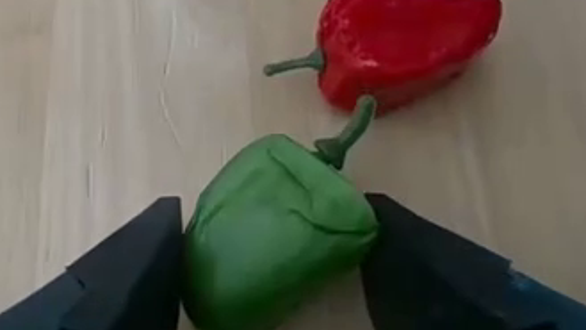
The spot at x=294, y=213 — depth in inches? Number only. 3.7
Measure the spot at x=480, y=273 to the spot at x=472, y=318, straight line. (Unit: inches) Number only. 0.3
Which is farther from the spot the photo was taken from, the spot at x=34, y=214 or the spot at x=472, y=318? spot at x=34, y=214
